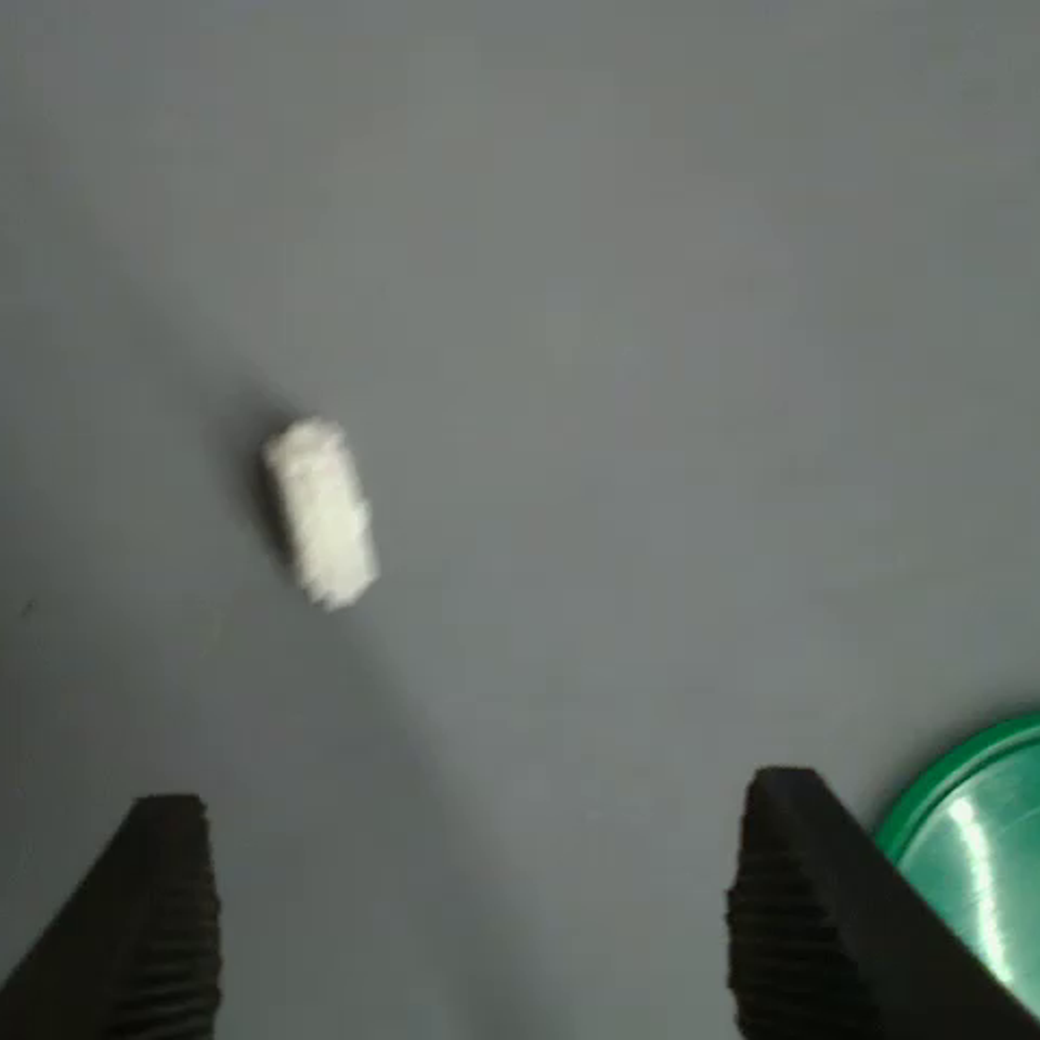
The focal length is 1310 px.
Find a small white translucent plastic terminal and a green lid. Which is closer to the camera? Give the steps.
Small white translucent plastic terminal: at (308, 456), depth: about 21.2 cm
Green lid: at (993, 833), depth: about 27.1 cm
Compare the depths: 21.2 < 27.1
Closer: small white translucent plastic terminal
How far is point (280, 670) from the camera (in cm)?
23.9
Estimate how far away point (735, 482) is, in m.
0.247
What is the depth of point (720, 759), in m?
0.259
